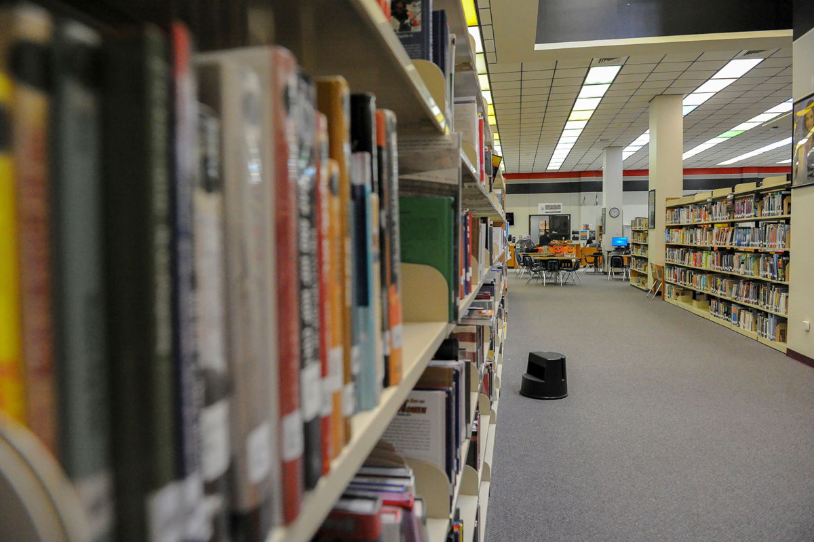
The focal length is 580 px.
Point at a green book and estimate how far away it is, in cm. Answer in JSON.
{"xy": [430, 238], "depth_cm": 121.9}
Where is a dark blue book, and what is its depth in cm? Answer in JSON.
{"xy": [440, 40], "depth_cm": 140.7}
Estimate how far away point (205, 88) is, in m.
0.537
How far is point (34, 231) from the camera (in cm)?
46.3
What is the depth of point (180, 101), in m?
0.492
